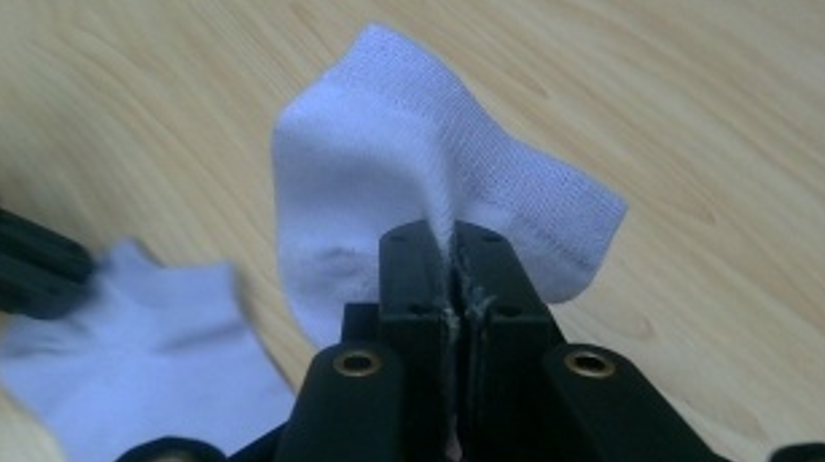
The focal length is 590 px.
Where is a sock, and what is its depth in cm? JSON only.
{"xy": [146, 369], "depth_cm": 22.7}
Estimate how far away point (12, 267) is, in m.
0.21
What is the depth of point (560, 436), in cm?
6.5
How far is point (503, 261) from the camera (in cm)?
9.0
